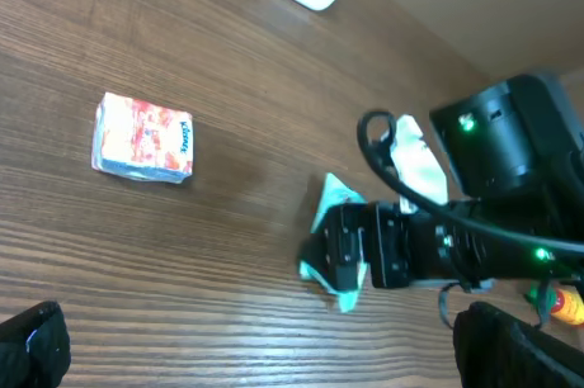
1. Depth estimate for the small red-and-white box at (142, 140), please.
Approximately 30.5cm.
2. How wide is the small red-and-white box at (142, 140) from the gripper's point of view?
It's about 7.3cm across.
